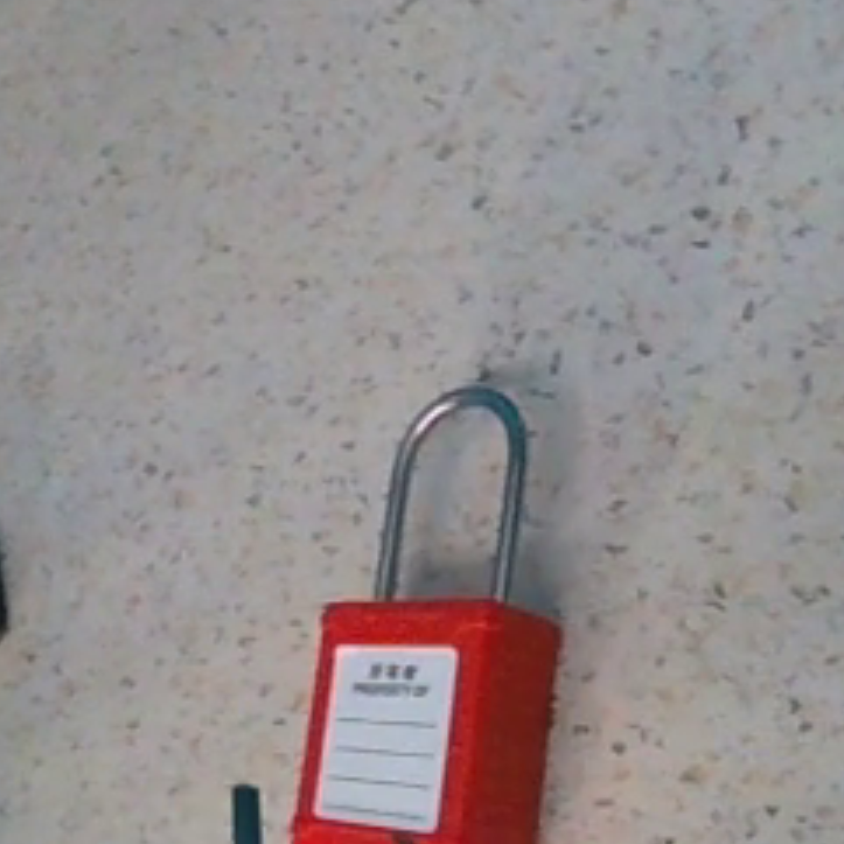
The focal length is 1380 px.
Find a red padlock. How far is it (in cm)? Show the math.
Position in the image: (429, 719)
Opposite edges: (327, 612), (560, 645)
Span in the image = √((560 − 327)² + (645 − 612)²) = 235 px
Real span ≈ 4.1 cm
Depth = focal length × real span ÷ span in the image = 1380 × 4.1 ÷ 235 = 24.1 cm
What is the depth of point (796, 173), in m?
0.220
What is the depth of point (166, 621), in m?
0.311
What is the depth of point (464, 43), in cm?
28.5
